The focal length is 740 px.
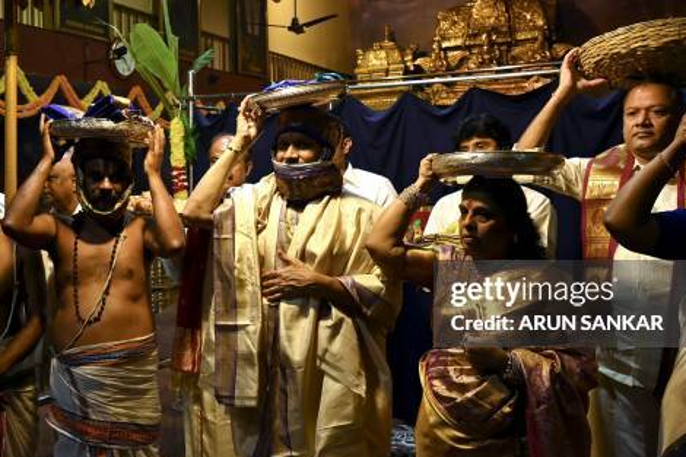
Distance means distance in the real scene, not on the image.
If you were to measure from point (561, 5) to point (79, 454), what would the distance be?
1119 centimetres

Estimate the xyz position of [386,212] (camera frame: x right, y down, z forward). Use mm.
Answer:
(136, -51, 2320)

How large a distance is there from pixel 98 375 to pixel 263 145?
286cm

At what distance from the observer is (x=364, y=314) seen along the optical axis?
2504mm

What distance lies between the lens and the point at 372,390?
2.53 m

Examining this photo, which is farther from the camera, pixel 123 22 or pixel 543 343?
pixel 123 22

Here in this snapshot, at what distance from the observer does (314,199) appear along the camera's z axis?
8.76 ft

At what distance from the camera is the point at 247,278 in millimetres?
2588

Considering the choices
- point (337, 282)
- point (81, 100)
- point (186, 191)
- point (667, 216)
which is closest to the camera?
point (667, 216)

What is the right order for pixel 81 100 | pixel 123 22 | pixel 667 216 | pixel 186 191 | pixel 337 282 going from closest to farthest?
pixel 667 216 < pixel 337 282 < pixel 186 191 < pixel 81 100 < pixel 123 22

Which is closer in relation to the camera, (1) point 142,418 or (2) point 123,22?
(1) point 142,418

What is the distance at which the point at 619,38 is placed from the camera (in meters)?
2.27

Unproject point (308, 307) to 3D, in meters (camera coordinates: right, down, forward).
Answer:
(-0.12, 0.27, 2.52)

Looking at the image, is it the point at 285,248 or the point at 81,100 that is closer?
the point at 285,248

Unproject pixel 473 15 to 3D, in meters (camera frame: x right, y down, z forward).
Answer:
(2.05, -3.34, 11.41)

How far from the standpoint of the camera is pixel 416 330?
482 cm

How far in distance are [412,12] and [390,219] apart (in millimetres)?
11720

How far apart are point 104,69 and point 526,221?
7895 mm

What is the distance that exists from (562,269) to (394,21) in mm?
12158

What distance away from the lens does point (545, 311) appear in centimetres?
190

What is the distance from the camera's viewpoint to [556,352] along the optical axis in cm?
211

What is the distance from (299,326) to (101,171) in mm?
958

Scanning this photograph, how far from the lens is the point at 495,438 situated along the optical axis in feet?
7.00
